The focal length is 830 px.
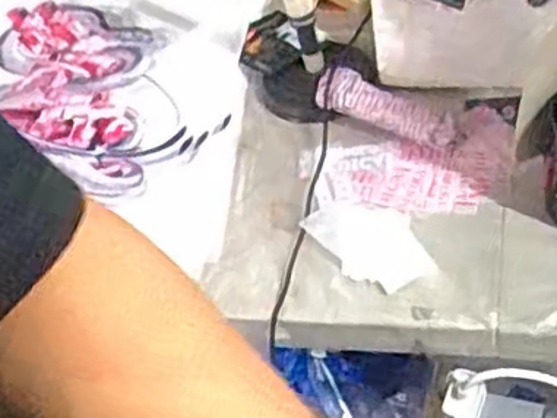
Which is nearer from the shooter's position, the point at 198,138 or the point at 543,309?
the point at 543,309

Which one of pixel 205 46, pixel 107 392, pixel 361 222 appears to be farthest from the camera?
pixel 205 46

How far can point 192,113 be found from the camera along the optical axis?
2.746 feet

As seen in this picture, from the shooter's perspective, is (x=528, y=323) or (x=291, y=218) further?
(x=291, y=218)

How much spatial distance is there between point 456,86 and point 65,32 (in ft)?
1.483

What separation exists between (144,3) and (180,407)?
746 mm

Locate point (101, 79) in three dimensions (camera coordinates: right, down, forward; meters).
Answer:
(-0.178, -0.132, 0.905)

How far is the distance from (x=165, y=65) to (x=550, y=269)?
0.475 metres

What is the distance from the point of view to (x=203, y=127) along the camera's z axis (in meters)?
0.817

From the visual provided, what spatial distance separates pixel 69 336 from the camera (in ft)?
0.990

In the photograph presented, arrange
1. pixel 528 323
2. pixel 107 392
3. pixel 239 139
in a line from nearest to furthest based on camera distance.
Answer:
1. pixel 107 392
2. pixel 528 323
3. pixel 239 139

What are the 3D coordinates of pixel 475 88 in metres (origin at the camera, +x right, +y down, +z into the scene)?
(0.180, -0.111, 0.749)

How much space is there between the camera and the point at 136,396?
29.4 cm

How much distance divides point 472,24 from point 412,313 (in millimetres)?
251

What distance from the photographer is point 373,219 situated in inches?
26.85

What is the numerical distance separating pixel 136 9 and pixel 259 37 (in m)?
0.169

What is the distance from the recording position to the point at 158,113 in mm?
853

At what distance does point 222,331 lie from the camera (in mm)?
319

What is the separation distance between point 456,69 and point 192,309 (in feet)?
1.598

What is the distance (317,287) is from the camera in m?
0.643

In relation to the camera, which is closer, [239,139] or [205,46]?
[239,139]

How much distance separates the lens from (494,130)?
70.5 cm

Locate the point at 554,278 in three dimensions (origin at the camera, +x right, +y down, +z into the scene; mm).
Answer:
(207, 52, 602)
